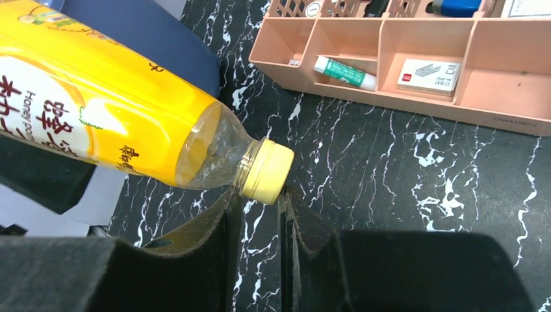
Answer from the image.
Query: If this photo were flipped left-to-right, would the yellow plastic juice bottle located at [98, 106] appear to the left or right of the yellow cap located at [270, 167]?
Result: right
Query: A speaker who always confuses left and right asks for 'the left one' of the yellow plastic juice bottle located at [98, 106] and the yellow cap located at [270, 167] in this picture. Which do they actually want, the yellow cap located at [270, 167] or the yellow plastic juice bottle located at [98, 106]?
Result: the yellow cap
